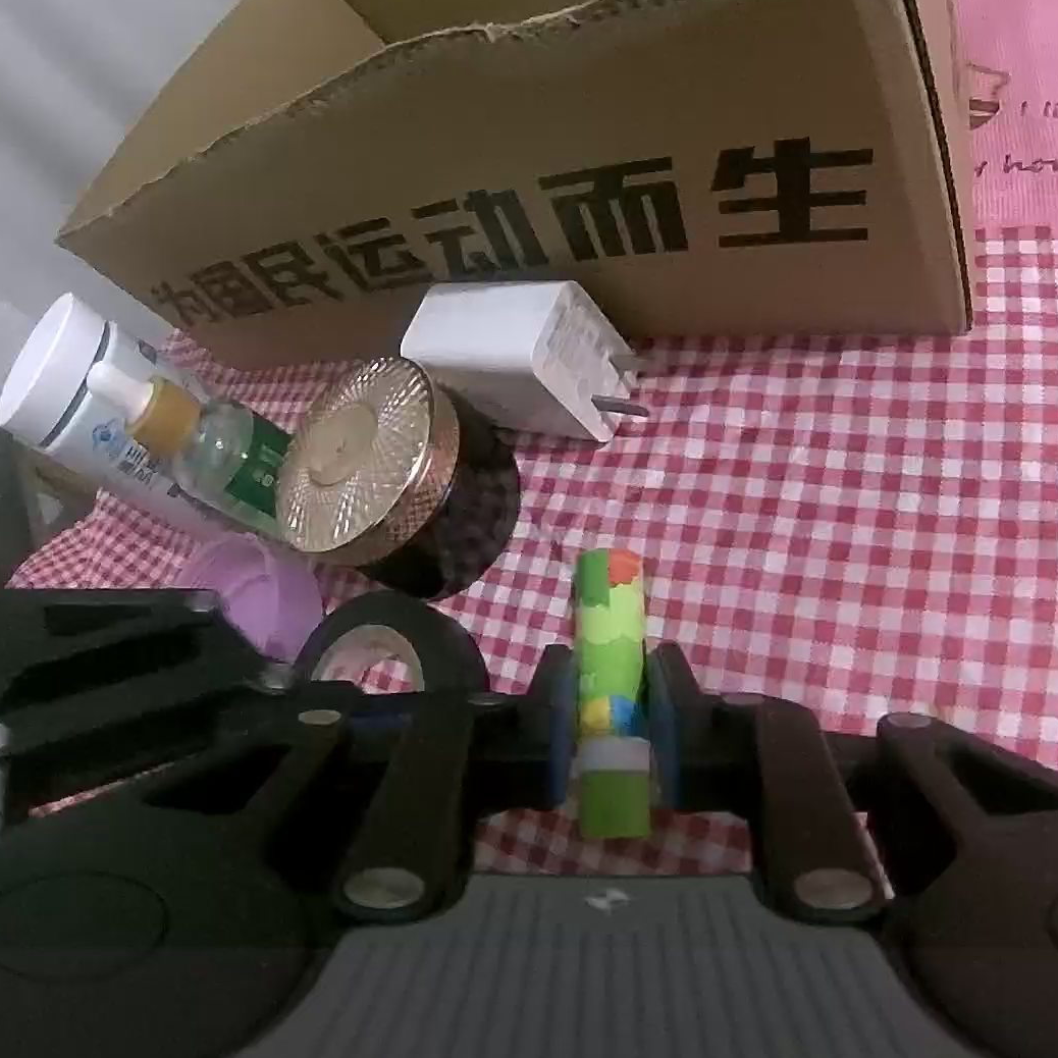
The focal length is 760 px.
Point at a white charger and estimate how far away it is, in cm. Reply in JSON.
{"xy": [527, 353], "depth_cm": 17.1}
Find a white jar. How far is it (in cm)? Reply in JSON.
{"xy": [46, 404], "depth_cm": 18.7}
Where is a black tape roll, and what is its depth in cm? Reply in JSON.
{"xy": [385, 625], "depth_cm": 19.3}
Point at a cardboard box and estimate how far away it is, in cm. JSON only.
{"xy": [691, 95], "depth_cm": 12.0}
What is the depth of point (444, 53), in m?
0.121
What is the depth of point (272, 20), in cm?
30.1
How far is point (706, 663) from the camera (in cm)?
16.4
